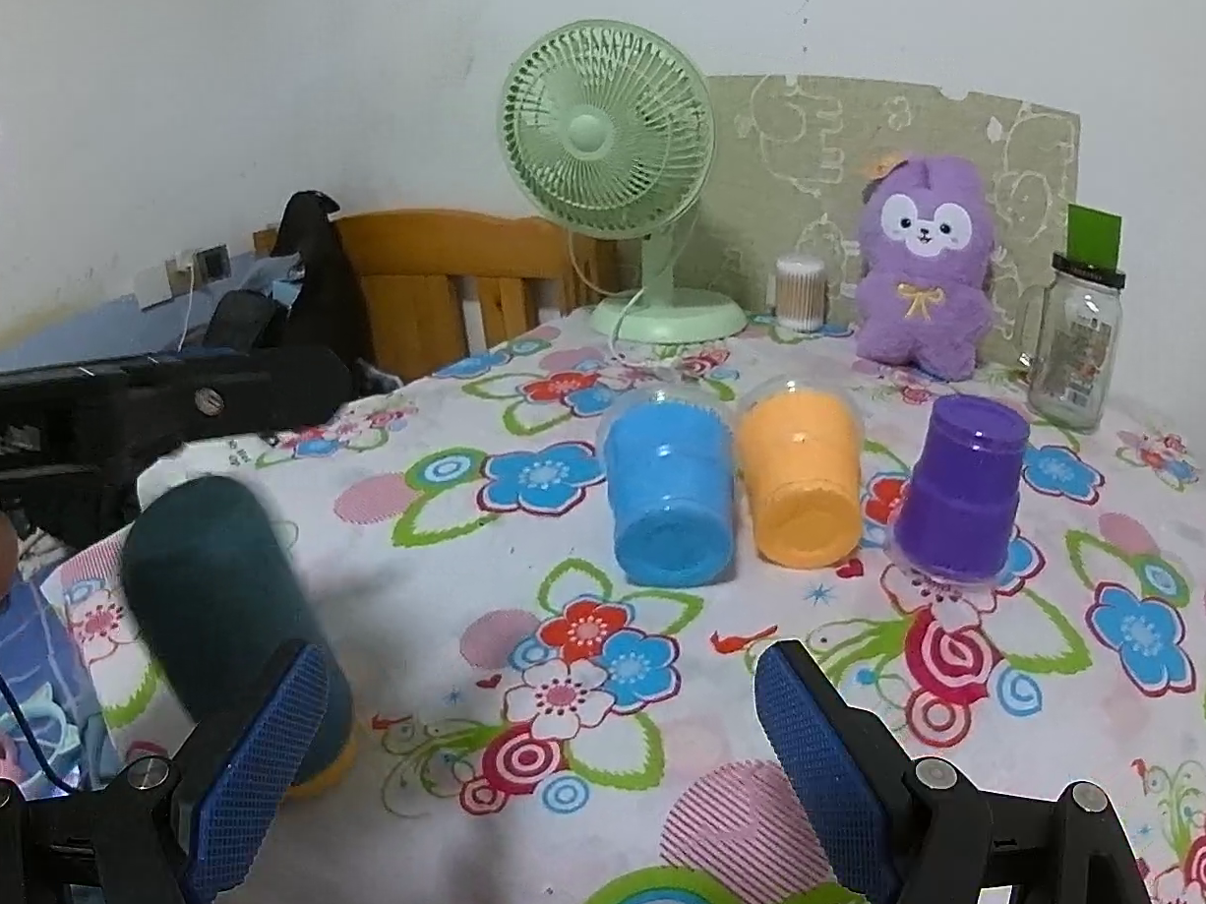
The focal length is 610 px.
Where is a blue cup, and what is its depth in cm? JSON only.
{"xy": [669, 500], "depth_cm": 25.4}
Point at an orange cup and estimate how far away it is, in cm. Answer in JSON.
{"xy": [802, 490], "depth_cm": 25.3}
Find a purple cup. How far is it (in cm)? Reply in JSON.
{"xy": [959, 490], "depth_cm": 23.4}
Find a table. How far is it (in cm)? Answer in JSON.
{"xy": [448, 893], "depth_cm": 15.9}
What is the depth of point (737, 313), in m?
0.619
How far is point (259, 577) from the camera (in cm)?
15.9
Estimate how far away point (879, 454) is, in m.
0.365
